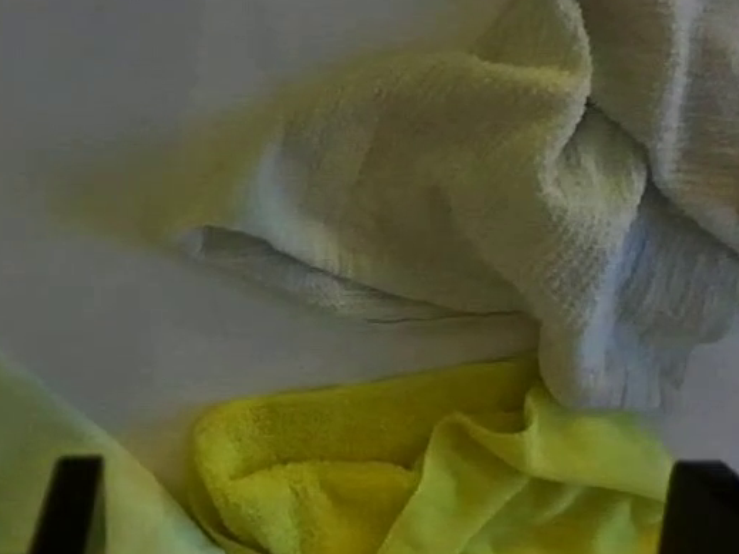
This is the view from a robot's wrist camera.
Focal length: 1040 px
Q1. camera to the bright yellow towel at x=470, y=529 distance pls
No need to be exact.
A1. ~52 centimeters

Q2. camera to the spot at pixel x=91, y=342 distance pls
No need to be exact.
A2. ~48 centimeters

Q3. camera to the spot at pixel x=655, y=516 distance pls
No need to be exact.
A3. ~56 centimeters

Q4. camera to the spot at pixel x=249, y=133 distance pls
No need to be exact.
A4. ~46 centimeters

